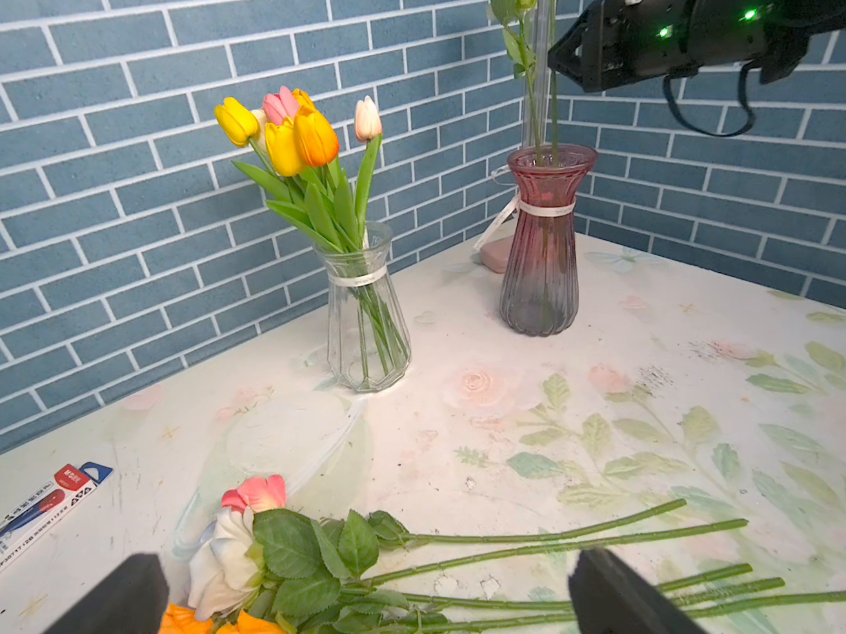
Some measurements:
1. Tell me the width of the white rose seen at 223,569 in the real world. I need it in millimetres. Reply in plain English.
The breadth of the white rose seen at 223,569 is about 48 millimetres.
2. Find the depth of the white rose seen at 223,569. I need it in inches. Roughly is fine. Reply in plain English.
From the viewpoint of this photo, the white rose seen at 223,569 is 13 inches away.
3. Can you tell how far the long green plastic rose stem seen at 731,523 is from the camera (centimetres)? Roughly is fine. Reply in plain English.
The long green plastic rose stem seen at 731,523 sits 36 centimetres from the camera.
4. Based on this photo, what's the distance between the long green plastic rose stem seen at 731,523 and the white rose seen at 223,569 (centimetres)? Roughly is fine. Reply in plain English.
The white rose seen at 223,569 lies at a distance from the long green plastic rose stem seen at 731,523 of about 41 centimetres.
